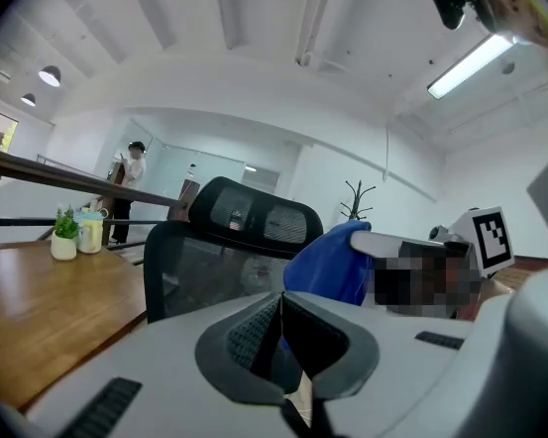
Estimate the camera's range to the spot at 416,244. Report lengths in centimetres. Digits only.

11.4

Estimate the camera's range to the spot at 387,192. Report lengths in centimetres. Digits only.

166.9

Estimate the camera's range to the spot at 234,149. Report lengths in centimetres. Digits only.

349.3

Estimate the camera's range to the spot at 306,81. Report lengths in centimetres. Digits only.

164.3

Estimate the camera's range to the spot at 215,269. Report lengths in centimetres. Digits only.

35.3

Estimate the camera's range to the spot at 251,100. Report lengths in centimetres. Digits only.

159.9

